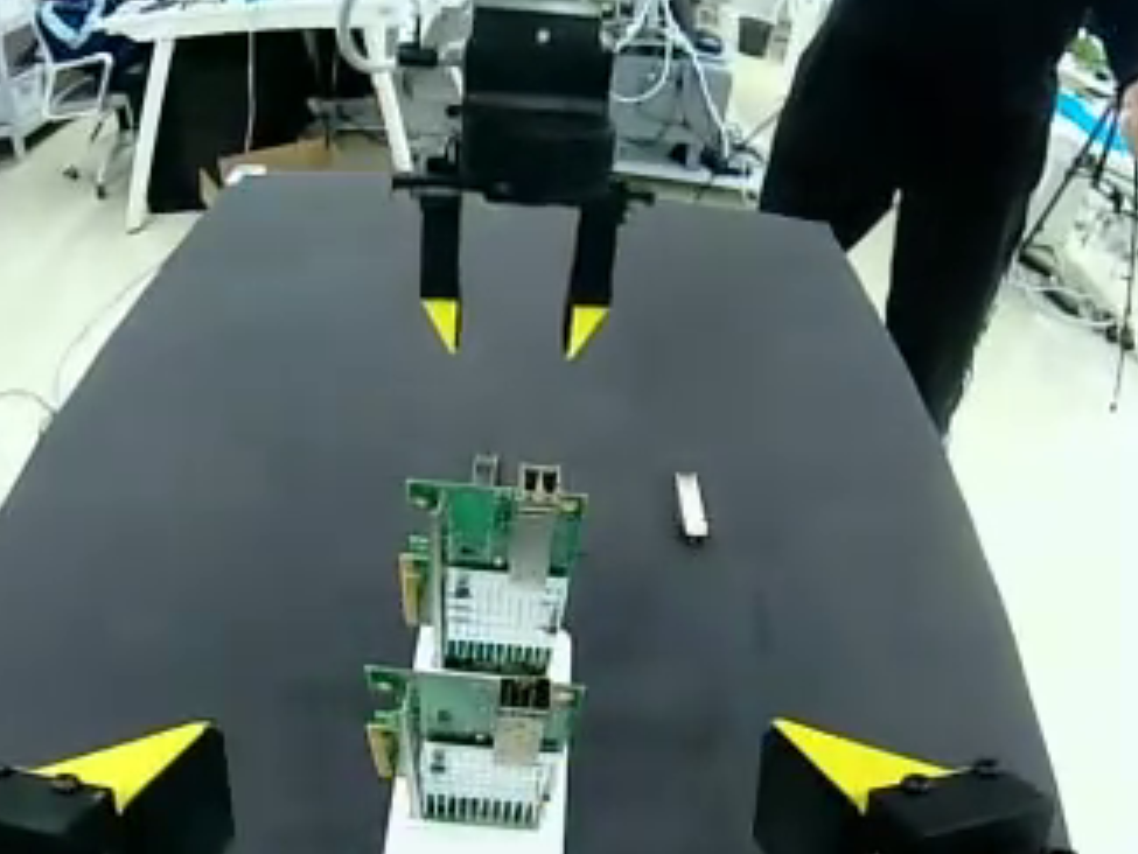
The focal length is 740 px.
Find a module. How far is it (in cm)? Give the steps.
Position in the image: (484, 572)
Edge pixels: (404, 555), (572, 571)
Span in the image = sqrt((572 - 404)^2 + (571 - 555)^2) = 169 px
Real span: about 6.5 cm
Depth = focal length * real span / span in the image = 740 * 6.5 / 169 = 28.5 cm
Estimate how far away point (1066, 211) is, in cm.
247.3
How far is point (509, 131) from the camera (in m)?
0.297
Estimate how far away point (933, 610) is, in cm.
40.2
